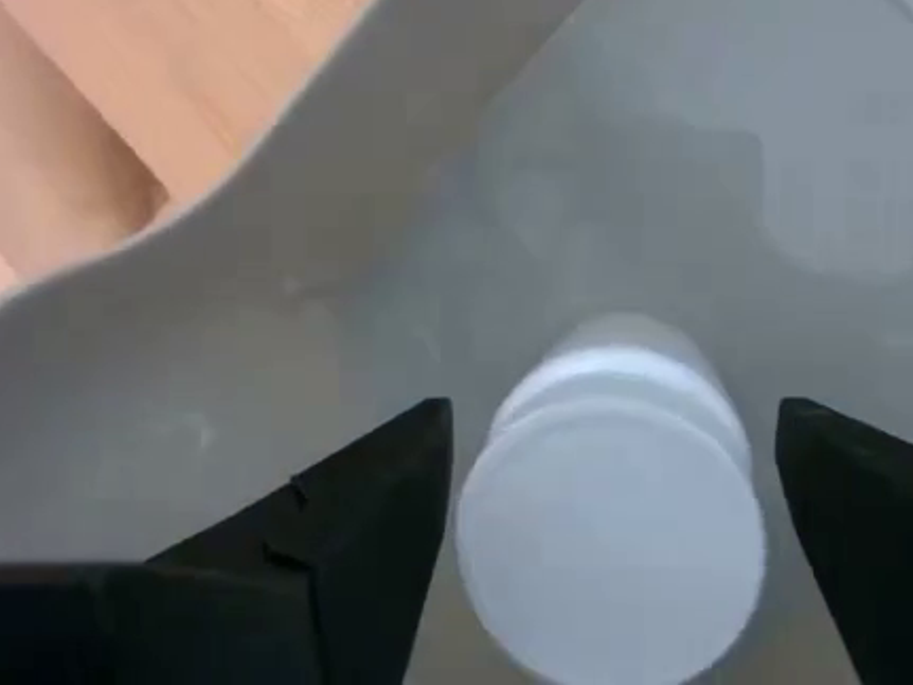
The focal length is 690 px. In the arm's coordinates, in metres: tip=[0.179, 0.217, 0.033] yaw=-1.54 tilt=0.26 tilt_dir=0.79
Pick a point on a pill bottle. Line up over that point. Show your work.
Pill bottle: at (604, 484)
Spot straight below the gripper: (612, 422)
Offset right in the image ≈ 0.002 m
Offset up in the image ≈ 0.006 m (measured in the arm's xy plane; from this camera angle, the point appears below the landing spot)
Image right, in the arm's axes = (cos(yaw), sin(yaw)) = (cos(-1.54), sin(-1.54)) = (0.031, -1.000)
Image up, in the arm's axes = (-sin(yaw), cos(yaw)) = (1.000, 0.031)
Move = offset right · image right + offset up · image up = 0.002 · (0.031, -1.000) + 0.006 · (1.000, 0.031) = (0.006, -0.002) m
New position = tip + move = (0.179, 0.217) + (0.006, -0.002) = (0.185, 0.215) m
Distance to move = √(0.006² + (-0.002)²) = 0.006 m
Lined up before the move (within 0.02 m)? 0.006 < 0.02, so yes
